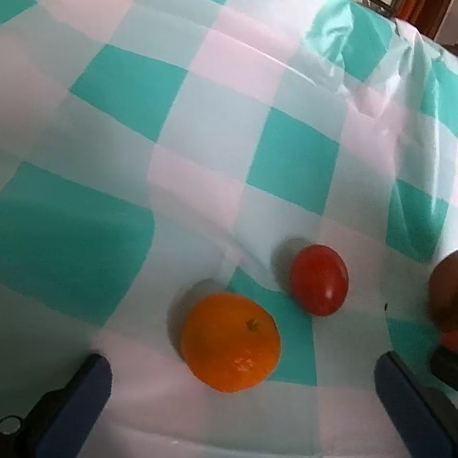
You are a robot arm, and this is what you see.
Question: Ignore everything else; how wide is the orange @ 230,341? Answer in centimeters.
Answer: I'd say 4.1 centimeters.

